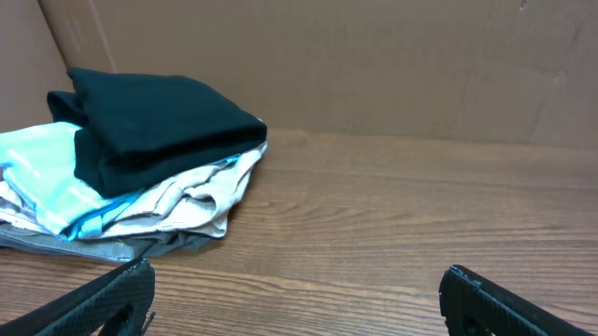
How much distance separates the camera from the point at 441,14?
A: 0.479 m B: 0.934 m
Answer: A
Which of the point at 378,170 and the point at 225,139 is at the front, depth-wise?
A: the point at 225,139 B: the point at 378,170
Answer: A
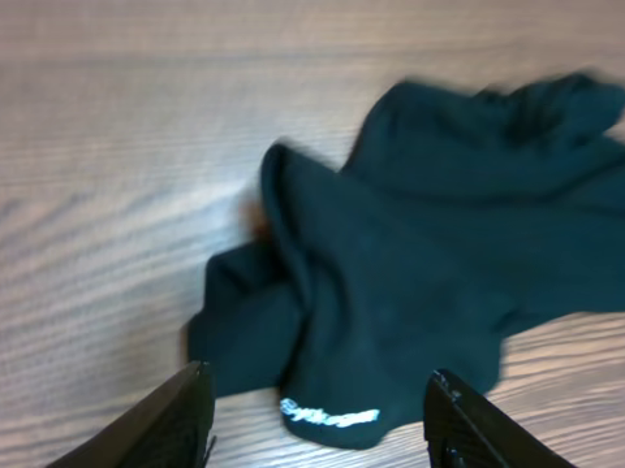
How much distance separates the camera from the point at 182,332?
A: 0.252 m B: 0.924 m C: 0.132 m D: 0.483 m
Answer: A
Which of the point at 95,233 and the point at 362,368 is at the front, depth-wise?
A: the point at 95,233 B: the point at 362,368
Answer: B
